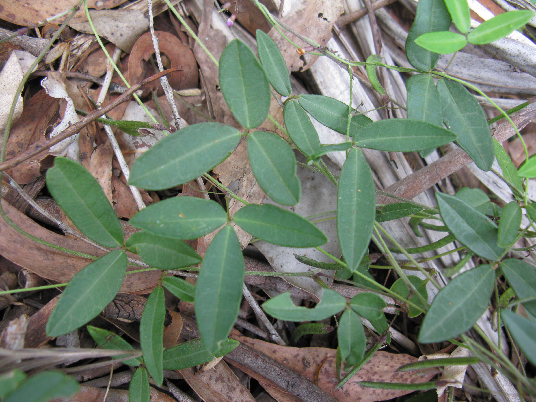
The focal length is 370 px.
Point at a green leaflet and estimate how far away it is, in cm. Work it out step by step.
Pixel: (220, 288)
Opposite edges: (211, 353), (227, 225)
Size in pixels = sqrt((227 - 211)**2 + (353 - 225)**2) = 129 px
True size ~ 4.3 cm
Depth = focal length * true size / size in pixels = 370 * 4.3 / 129 = 12.3 cm
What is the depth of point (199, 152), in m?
0.126
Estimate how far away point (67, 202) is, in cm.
13.3
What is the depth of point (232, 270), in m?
0.125
